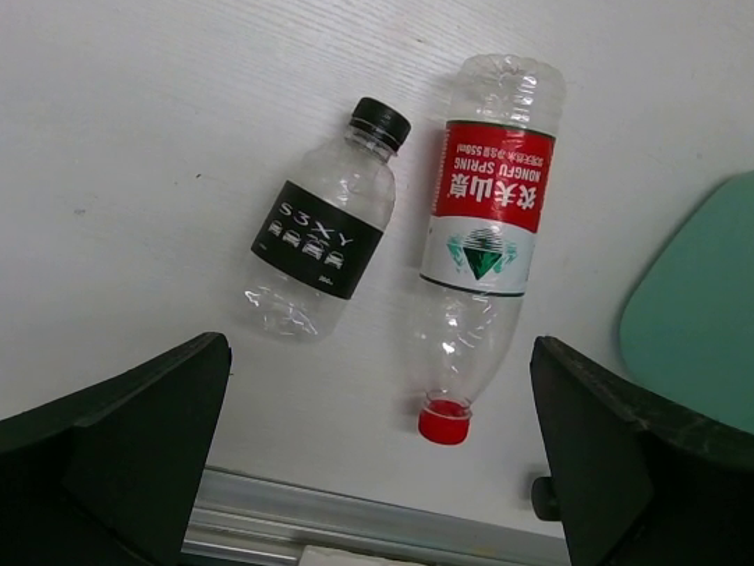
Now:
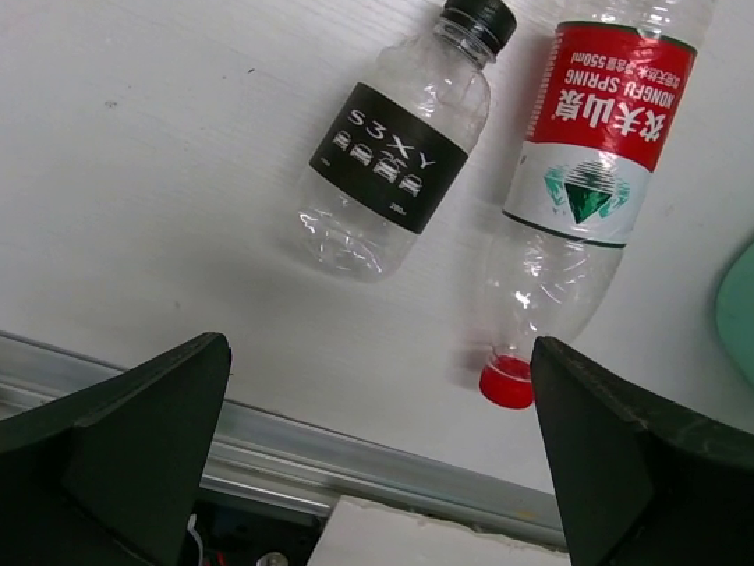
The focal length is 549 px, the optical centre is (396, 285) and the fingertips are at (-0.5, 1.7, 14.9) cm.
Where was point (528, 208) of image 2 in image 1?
[438, 270]
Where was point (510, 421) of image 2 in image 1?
[451, 457]
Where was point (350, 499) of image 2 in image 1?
[314, 549]
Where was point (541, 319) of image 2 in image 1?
[465, 364]
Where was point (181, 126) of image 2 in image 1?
[141, 225]
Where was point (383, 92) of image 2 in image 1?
[306, 188]
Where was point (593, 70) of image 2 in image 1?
[473, 157]
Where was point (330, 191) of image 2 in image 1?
[269, 270]
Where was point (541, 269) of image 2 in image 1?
[460, 320]
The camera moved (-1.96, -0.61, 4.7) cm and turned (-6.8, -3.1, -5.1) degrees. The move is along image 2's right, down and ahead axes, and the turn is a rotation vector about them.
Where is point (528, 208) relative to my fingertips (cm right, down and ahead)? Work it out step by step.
In image 1: (438, 270)
Lens distortion: small
With the camera's turn undone = (438, 270) rotated by (6.8, 3.1, 5.1) degrees = (473, 209)
Parallax in x = 473 - 528 = -55 px
Pixels from centre = 473 - 396 = 77 px
Depth = (focal length · move right - pixels from centre · move ahead) / parallax = (549 · (-1.96) - 77 · 4.7) / (-55) = (-1076.04 - 361.9) / (-55) = -1437.94 / (-55) = 26.1 cm
Right of the camera = (x - centre x) · depth / focal length = (528 - 396) · 26.1 / 549 = 6.3 cm
Down from the camera = (y - centre y) · depth / focal length = (208 - 285) · 26.1 / 549 = -3.7 cm
From the fingertips = (right, down, depth) - fingertips = (6.3, -3.7, 26.1) - (-0.5, 1.7, 14.9) = (6.8, -5.4, 11.2) cm
Between the fingers? no
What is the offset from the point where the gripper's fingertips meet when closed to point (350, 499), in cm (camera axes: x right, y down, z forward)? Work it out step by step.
In image 1: (314, 549)
Lens distortion: small
With the camera's turn undone = (314, 549) rotated by (6.8, 3.1, 5.1) degrees = (328, 465)
Parallax in y = 465 - 499 = -34 px
Pixels from centre = 465 - 285 = 180 px
Depth = (focal length · move down - pixels from centre · move ahead) / parallax = (549 · (-0.61) - 180 · 4.7) / (-34) = (-334.89 - 846) / (-34) = -1180.89 / (-34) = 34.7 cm
Right of the camera = (x - centre x) · depth / focal length = (350 - 396) · 34.7 / 549 = -2.9 cm
Down from the camera = (y - centre y) · depth / focal length = (499 - 285) · 34.7 / 549 = 13.5 cm
From the fingertips = (right, down, depth) - fingertips = (-2.9, 13.5, 34.7) - (-0.5, 1.7, 14.9) = (-2.4, 11.8, 19.8) cm
Between the fingers? no
